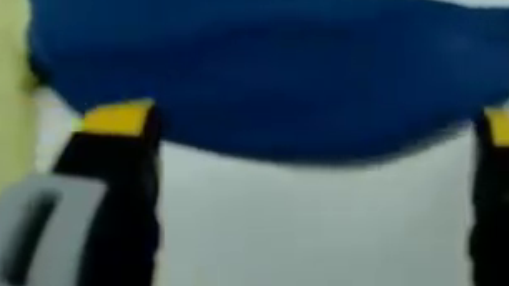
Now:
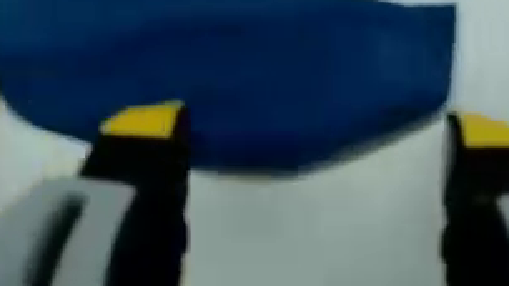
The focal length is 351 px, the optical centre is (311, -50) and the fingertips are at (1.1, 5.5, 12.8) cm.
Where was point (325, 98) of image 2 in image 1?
[390, 96]
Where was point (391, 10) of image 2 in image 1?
[457, 12]
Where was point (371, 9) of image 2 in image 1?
[435, 10]
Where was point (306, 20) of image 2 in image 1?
[373, 20]
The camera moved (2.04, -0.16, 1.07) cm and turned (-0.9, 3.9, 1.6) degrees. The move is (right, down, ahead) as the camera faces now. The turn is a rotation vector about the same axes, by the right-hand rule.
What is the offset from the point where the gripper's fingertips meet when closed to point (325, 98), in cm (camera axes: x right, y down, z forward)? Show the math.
In image 1: (390, 96)
Lens distortion: too large to triangulate
Depth: about 13.8 cm
Right of the camera: about 0.6 cm
Down from the camera: about 6.3 cm
Offset = (right, down, depth) - fingertips = (0.6, 6.3, 13.8) - (1.1, 5.5, 12.8) = (-0.5, 0.8, 1.0) cm
Is that point where the fingertips would close? maybe
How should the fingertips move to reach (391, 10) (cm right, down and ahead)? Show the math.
In image 1: (457, 12)
Lens distortion: too large to triangulate
Depth: about 16.4 cm
Right of the camera: about 3.9 cm
Down from the camera: about 2.9 cm
Offset = (right, down, depth) - fingertips = (3.9, 2.9, 16.4) - (1.1, 5.5, 12.8) = (2.8, -2.6, 3.6) cm
Is that point where the fingertips would close? no
